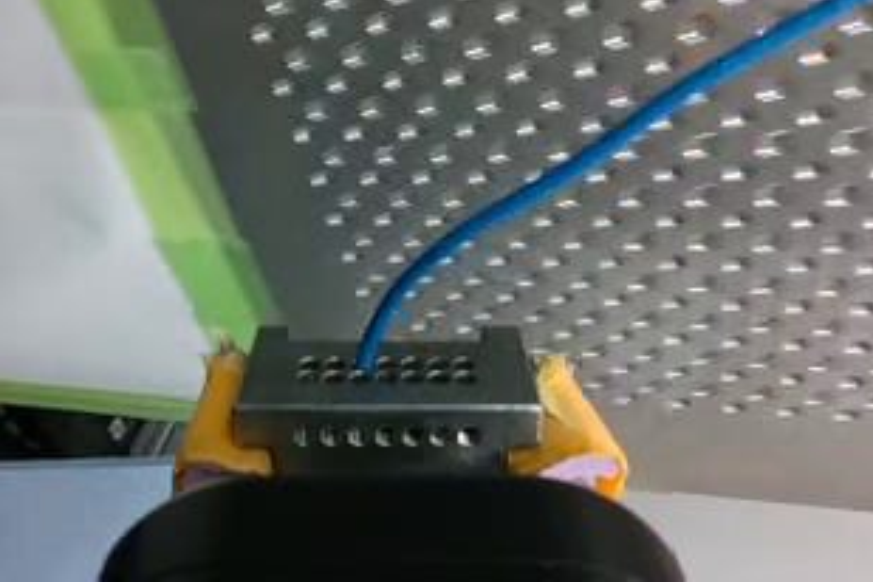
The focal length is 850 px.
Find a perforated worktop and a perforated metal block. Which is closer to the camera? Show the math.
Perforated worktop: pixel (758, 329), depth ≈ 30.9 cm
Perforated metal block: pixel (385, 399), depth ≈ 11.5 cm
Compare the depths: 11.5 < 30.9
Closer to the camera: perforated metal block
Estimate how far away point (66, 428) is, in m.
0.93
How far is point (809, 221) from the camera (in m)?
0.27
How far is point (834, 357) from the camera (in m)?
0.31
